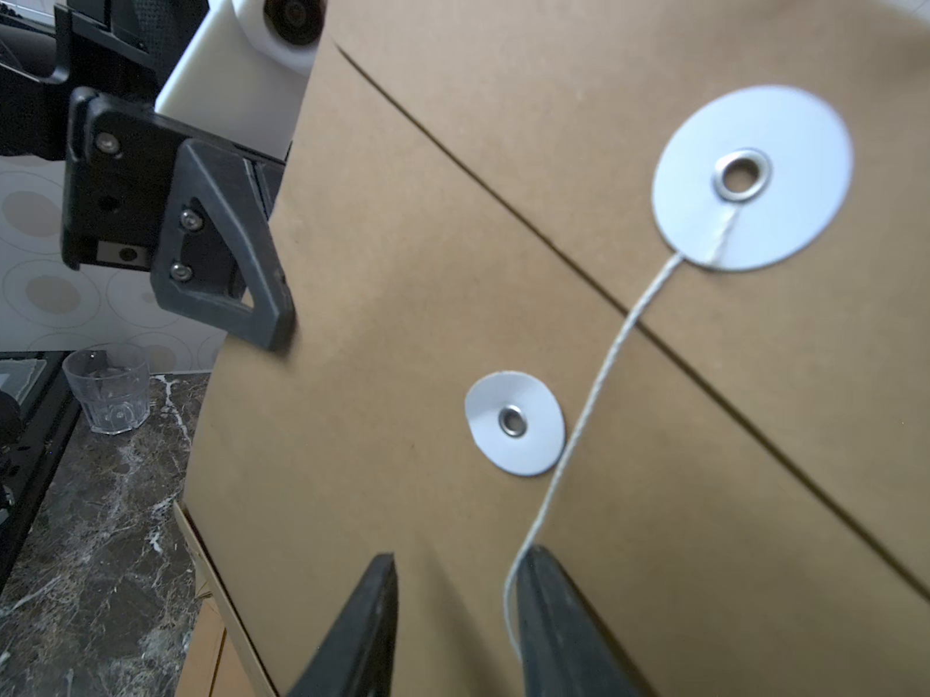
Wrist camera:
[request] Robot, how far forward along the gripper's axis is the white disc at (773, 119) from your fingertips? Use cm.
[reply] 0.7 cm
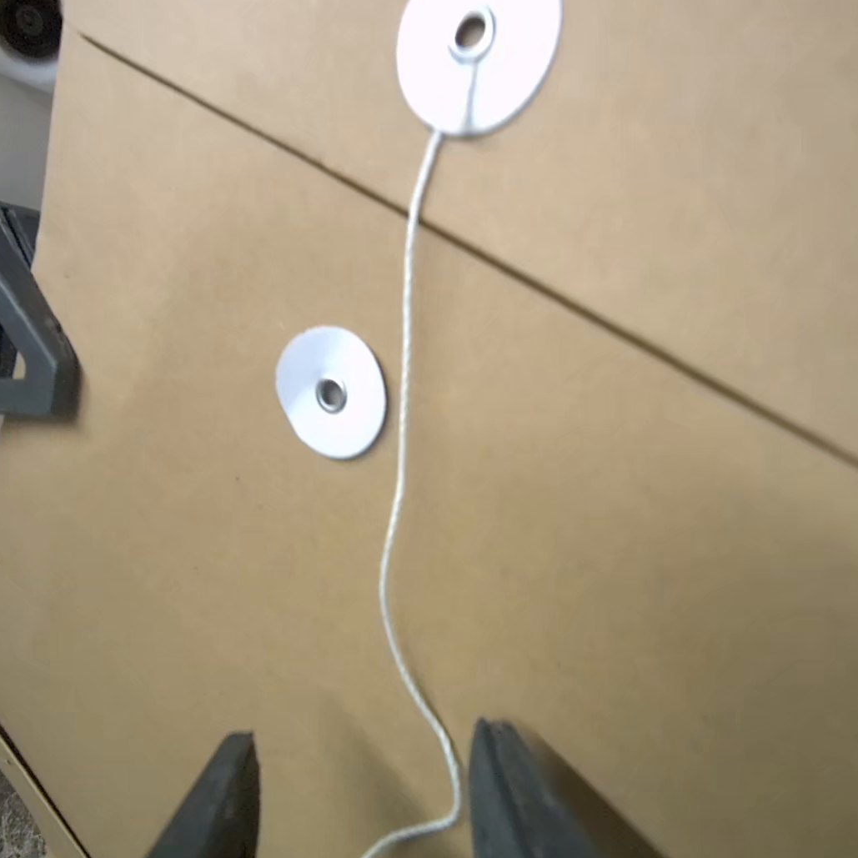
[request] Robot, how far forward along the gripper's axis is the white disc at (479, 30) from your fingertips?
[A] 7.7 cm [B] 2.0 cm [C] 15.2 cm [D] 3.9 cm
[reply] D
